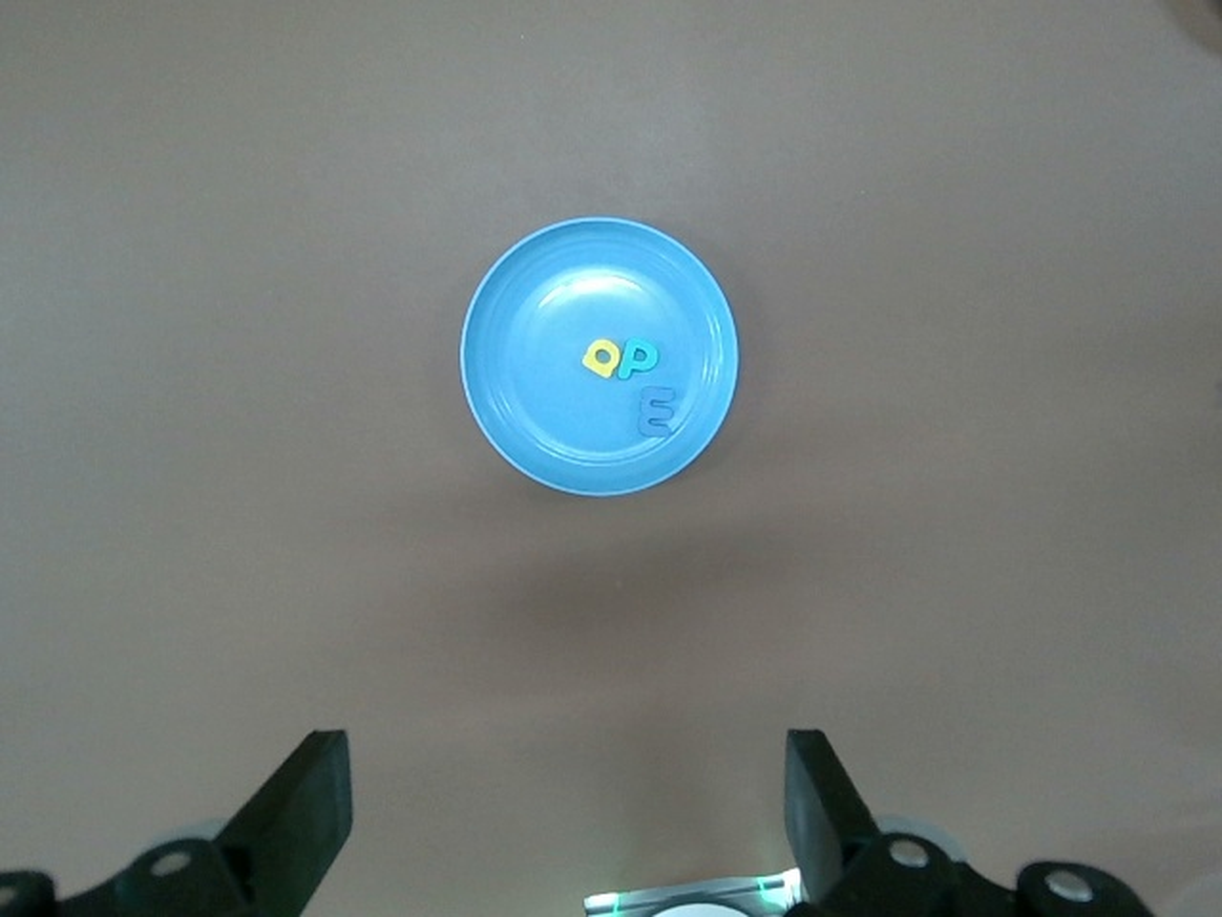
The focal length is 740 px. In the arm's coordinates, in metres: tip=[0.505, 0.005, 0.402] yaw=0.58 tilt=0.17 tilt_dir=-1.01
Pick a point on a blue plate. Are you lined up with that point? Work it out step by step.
Blue plate: at (545, 411)
Spot straight below the gripper: (604, 412)
Error right in the picture ≈ -0.044 m
Error up in the picture ≈ 0.002 m
Picture right, in the arm's axes = (cos(yaw), sin(yaw)) = (cos(0.58), sin(0.58)) = (0.836, 0.548)
Picture up, in the arm's axes = (-sin(yaw), cos(yaw)) = (-0.548, 0.836)
Move = error right × picture right + error up × picture up = -0.044 × (0.836, 0.548) + 0.002 × (-0.548, 0.836) = (-0.038, -0.022) m
Target = tip + move = (0.505, 0.005) + (-0.038, -0.022) = (0.467, -0.017) m
Distance to move = √((-0.038)² + (-0.022)²) = 0.044 m
Lined up (within 0.02 m)? 0.044 ≥ 0.02, so no
